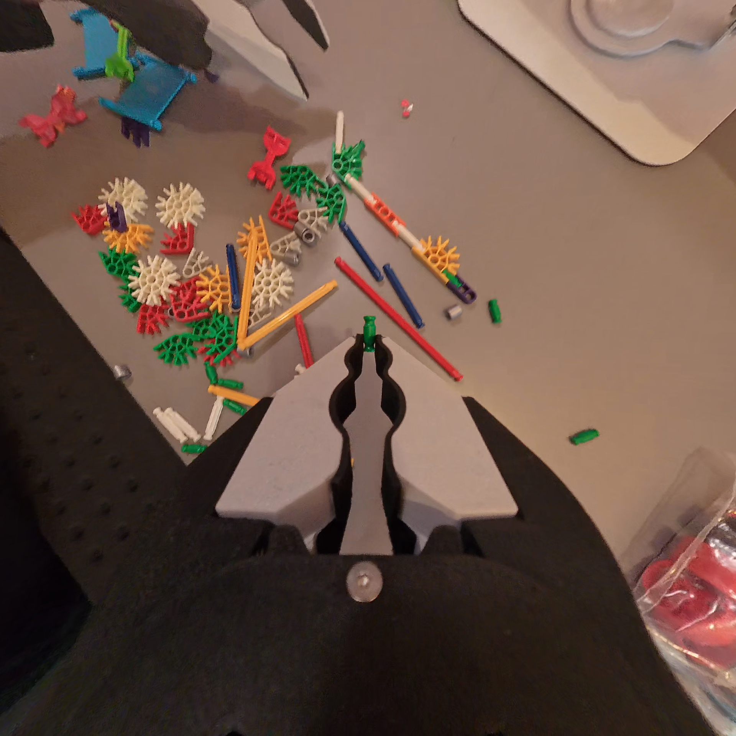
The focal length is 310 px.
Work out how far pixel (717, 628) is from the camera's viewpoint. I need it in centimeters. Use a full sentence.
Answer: From the viewpoint of this photo, pixel (717, 628) is 17.3 centimeters away.
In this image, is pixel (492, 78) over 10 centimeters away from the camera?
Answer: yep
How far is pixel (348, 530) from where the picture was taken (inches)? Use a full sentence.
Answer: Pixel (348, 530) appears at a camera distance of 8.8 inches.
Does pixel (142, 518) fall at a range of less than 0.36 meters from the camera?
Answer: yep
